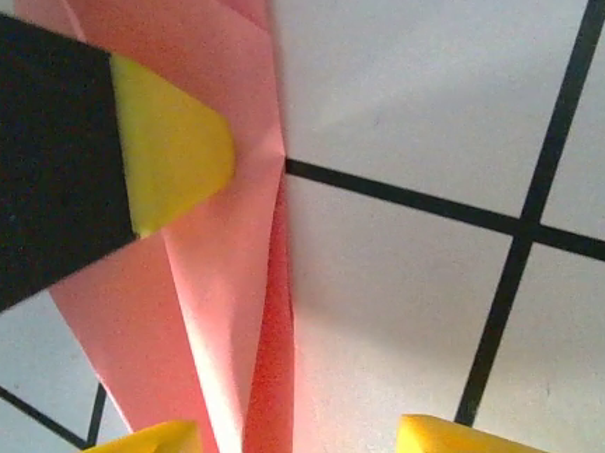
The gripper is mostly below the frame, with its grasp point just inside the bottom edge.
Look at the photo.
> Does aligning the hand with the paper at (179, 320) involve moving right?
no
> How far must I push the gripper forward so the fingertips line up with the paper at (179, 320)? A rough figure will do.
about 0.06 meters
